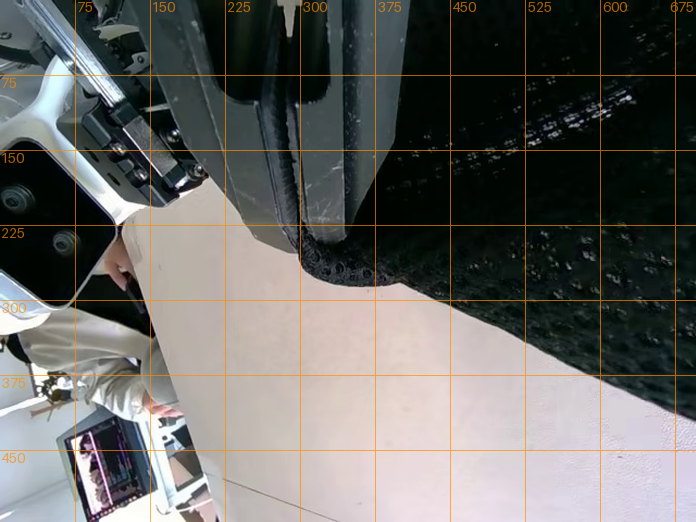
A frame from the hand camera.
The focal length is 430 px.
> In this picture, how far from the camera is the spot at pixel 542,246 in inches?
Looks like 2.7 in.
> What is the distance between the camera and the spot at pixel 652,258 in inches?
Roughly 2.5 in from the viewpoint.
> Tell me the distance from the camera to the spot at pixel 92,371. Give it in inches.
Roughly 39.8 in.
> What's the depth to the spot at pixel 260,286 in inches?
That's 12.7 in.
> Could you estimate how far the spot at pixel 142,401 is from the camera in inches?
The spot at pixel 142,401 sits about 36.3 in away.
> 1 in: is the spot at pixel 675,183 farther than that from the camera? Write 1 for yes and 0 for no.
1
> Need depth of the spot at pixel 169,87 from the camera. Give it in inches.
The depth is 2.2 in.
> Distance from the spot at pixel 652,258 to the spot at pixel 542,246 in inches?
~0.6 in
